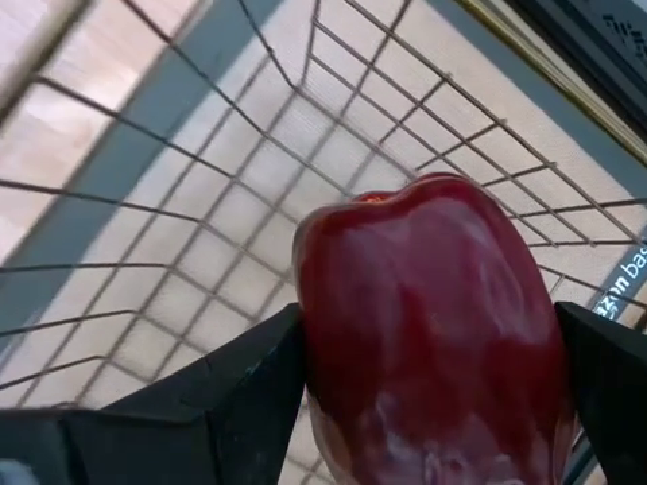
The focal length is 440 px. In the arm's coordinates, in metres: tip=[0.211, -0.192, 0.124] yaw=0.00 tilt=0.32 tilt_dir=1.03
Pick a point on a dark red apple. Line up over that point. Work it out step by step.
Dark red apple: pixel (425, 322)
Spot straight below the gripper: (429, 318)
Error right in the picture ≈ -0.008 m
Error up in the picture ≈ 0.006 m
Picture right, in the arm's axes = (cos(yaw), sin(yaw)) = (cos(0.00), sin(0.00)) = (1.000, 0.000)
Picture up, in the arm's axes = (-sin(yaw), cos(yaw)) = (0.000, 1.000)
Move = error right * picture right + error up * picture up = -0.008 * (1.000, 0.000) + 0.006 * (0.000, 1.000) = (-0.008, 0.006) m
Target = tip + move = (0.211, -0.192) + (-0.008, 0.006) = (0.203, -0.186) m
Distance to move = sqrt((-0.008)^2 + 0.006^2) = 0.010 m
Lined up already (within 0.02 m)? 0.010 < 0.02, so yes
